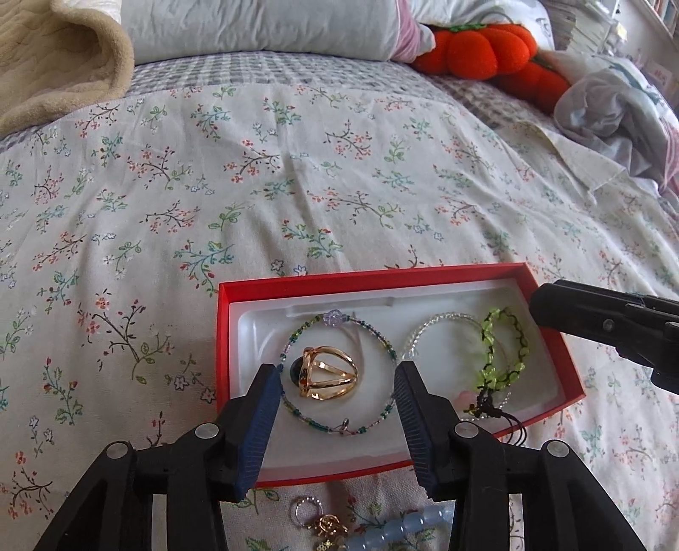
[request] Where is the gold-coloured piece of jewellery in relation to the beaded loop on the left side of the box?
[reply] The gold-coloured piece is inside the beaded loop.
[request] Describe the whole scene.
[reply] A shallow box with a red rim and a white inside sits on a bed with floral bedding, holding beaded bracelets and a gold-coloured piece of jewellery. Black gripper fingers reach in from the bottom and right edges, and more jewellery lies on the fabric in front of the box. Pillows, a beige fleecy blanket and a bright orange-red plush object are in the background.
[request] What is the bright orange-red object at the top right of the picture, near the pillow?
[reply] A soft, pumpkin-like plush or cushion
[request] Depth estimate for the bed @ x=296, y=182, please. (in cm) Round it. Just the number.
[reply] 28
